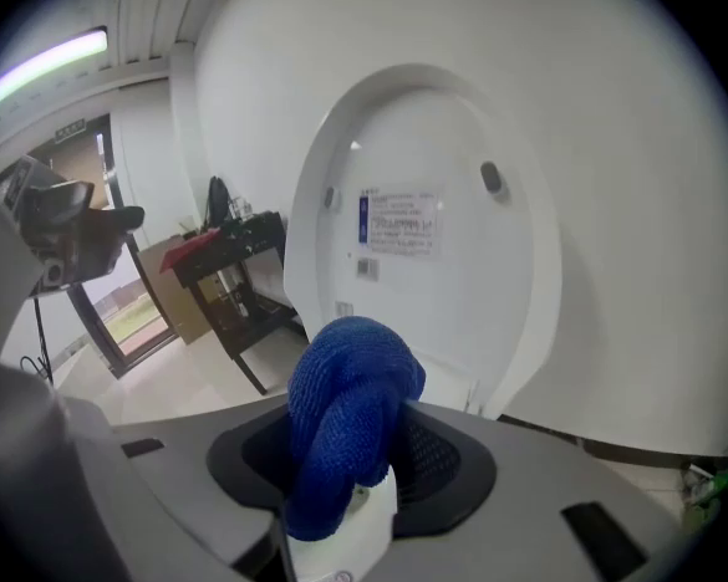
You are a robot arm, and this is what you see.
Of the lid @ (x=433, y=245) and the spot at (x=372, y=256), which is a longer way from the camera? Answer in a sentence. I'd go with the spot at (x=372, y=256).
Looking at this photo, what's the depth of the spot at (x=459, y=139), in millimeters? Answer in a sentence. The camera is 198 millimeters from the spot at (x=459, y=139).
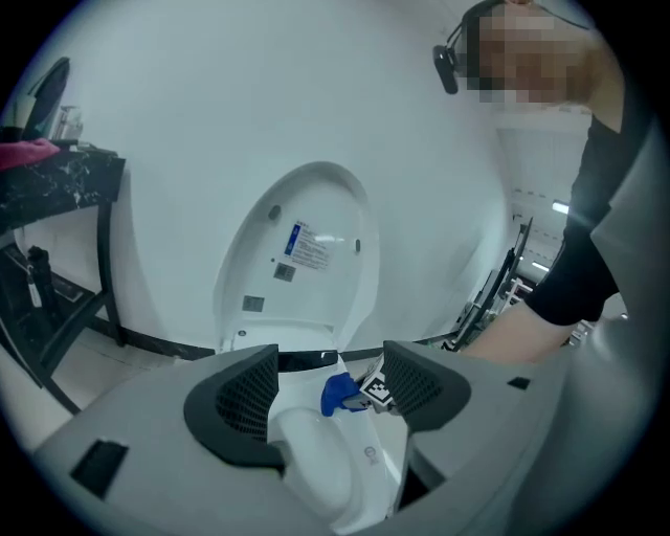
Of the spot at (x=304, y=324) and the blue cloth @ (x=336, y=392), which is a longer way from the camera? Answer in a sentence. I'd go with the spot at (x=304, y=324).
Looking at this photo, what's the depth of the spot at (x=356, y=221), in millimeters? Answer in a sentence. The camera is 481 millimeters from the spot at (x=356, y=221).
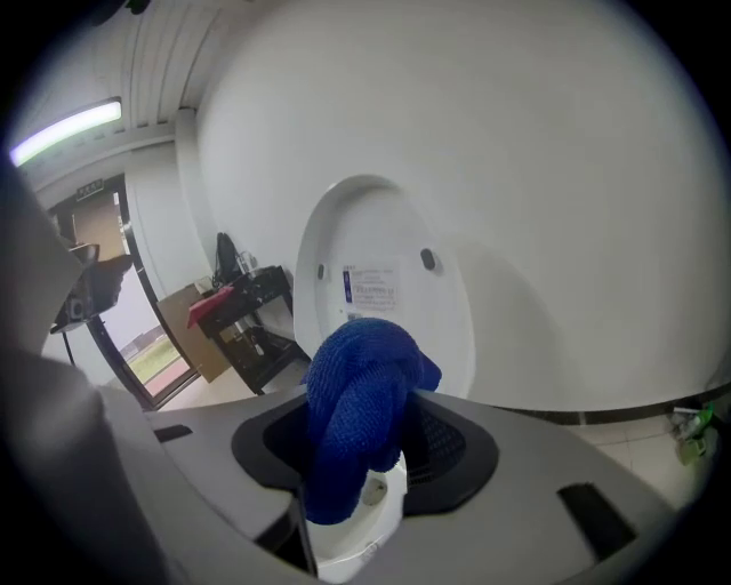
Of the spot at (x=382, y=208) and the spot at (x=311, y=257), which is a longer way from the camera? Answer in a sentence. I'd go with the spot at (x=311, y=257).
Looking at this photo, what's the depth of the lid @ (x=383, y=280), in millimeters? Answer in a sentence. The camera is 359 millimeters from the lid @ (x=383, y=280).
